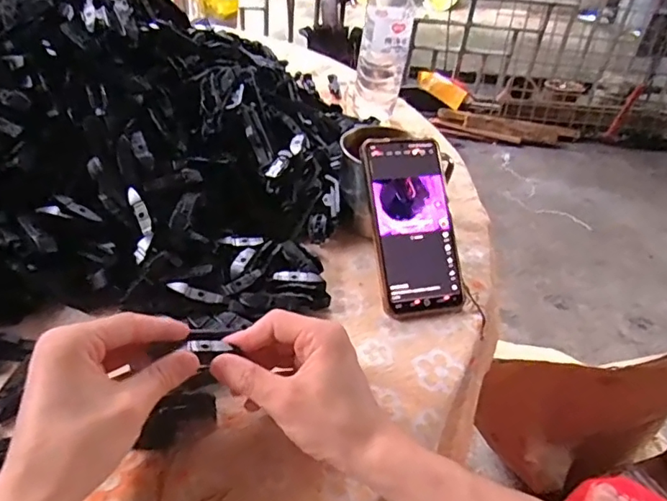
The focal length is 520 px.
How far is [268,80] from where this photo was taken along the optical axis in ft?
2.183

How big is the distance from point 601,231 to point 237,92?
1.846m

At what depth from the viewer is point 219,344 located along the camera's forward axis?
356 millimetres

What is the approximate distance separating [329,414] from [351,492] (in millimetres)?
64

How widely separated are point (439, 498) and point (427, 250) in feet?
0.785

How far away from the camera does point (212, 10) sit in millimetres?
2102

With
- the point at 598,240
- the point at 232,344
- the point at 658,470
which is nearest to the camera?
the point at 232,344

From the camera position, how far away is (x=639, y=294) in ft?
5.593

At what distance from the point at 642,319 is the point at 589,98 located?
1138mm

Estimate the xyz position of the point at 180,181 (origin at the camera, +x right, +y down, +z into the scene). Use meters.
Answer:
(-0.145, -0.066, 0.487)

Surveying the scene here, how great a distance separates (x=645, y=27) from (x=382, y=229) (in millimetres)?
2198

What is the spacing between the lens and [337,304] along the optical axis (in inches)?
18.83

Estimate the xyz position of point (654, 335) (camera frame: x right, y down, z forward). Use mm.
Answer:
(963, 253, 1604)

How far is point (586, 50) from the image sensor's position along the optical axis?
2.224 metres

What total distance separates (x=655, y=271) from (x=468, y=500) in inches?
73.99

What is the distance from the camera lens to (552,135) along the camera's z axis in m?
2.355

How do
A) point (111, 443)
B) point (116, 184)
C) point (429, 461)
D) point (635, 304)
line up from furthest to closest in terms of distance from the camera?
point (635, 304) → point (116, 184) → point (429, 461) → point (111, 443)

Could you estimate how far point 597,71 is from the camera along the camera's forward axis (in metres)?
2.280

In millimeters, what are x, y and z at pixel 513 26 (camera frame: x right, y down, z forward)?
(740, -924, 2151)

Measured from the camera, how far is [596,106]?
233.6cm

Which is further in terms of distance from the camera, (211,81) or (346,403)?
(211,81)

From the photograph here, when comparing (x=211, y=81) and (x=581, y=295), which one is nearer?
(x=211, y=81)

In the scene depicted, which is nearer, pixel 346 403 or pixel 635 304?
pixel 346 403
